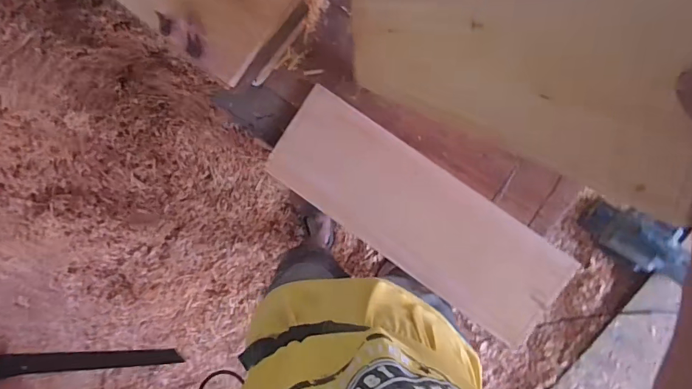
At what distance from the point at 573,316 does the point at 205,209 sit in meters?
1.29

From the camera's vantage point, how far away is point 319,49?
0.82 metres

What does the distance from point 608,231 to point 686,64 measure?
3.839ft

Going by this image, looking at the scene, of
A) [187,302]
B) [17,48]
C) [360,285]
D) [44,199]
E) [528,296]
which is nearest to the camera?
[360,285]

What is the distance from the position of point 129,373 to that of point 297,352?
151.4cm

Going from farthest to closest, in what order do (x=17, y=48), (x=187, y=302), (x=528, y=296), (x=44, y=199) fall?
(x=187, y=302), (x=44, y=199), (x=17, y=48), (x=528, y=296)

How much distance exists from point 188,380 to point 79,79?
3.659 feet

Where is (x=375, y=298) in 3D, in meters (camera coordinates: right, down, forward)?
(0.039, 0.138, 0.568)

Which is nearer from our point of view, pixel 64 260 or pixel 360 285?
pixel 360 285

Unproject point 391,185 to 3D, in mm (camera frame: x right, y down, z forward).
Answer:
(83, -17, 776)

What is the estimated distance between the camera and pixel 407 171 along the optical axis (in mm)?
765

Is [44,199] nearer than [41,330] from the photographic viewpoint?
Yes

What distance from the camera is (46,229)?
134.5 centimetres

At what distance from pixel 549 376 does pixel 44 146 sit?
1.72 meters

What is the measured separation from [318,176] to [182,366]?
119.3 cm

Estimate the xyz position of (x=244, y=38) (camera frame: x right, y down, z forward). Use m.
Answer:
(-0.161, -0.248, 0.678)

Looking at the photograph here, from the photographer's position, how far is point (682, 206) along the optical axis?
339 mm

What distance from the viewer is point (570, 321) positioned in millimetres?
1407

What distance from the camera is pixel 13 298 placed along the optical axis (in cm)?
168.1

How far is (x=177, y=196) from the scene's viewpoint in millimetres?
1437

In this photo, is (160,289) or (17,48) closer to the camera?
(17,48)

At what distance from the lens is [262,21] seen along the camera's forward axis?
0.68 m

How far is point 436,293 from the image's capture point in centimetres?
77.5
